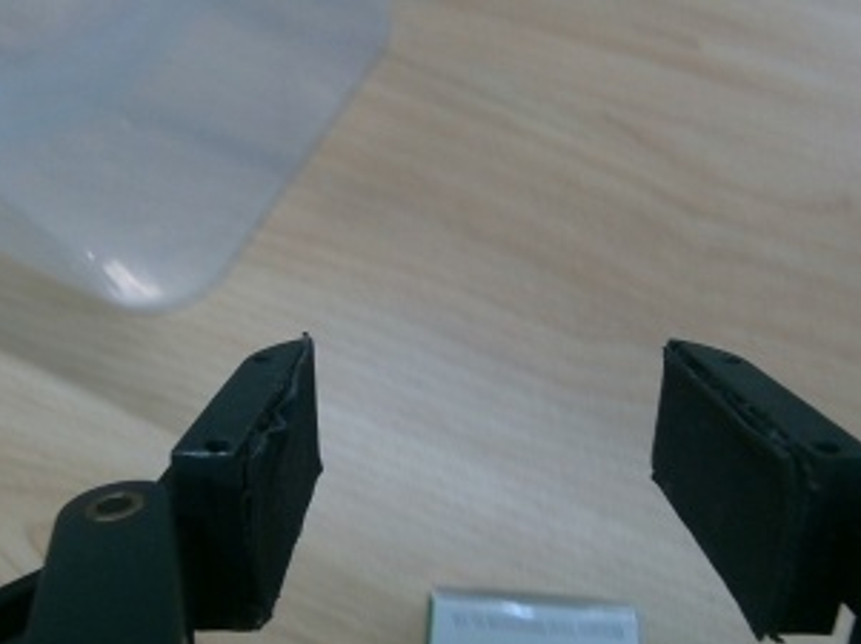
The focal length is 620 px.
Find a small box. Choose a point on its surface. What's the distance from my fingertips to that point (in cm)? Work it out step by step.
Where the fingertips would meet: pixel (482, 379), depth ≈ 11.2 cm
Small box: pixel (507, 639), depth ≈ 12.9 cm
Forward = object depth − fingertip depth = 12.9 − 11.2 = 1.7 cm
Right of the fingertips ≈ 0.7 cm
Down from the fingertips ≈ 5.5 cm
Straight-line distance = √(forward² + right² + down²) = √(1.7² + 0.7² + 5.5²) = 5.8 cm
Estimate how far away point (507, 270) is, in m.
0.220
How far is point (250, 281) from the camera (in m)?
0.216
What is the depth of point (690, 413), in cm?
9.0
